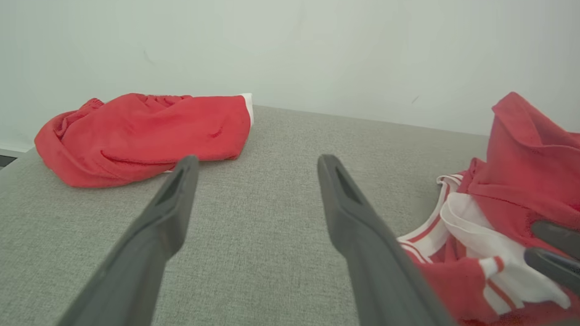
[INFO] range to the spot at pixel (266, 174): 315mm.
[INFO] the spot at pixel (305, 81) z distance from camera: 647mm.
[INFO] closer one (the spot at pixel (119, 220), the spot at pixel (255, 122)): The spot at pixel (119, 220).
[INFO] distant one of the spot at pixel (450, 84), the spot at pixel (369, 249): The spot at pixel (450, 84).
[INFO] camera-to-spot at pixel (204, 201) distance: 270mm.
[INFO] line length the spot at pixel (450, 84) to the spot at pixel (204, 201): 598mm.
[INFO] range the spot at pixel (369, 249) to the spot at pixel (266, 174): 244mm.
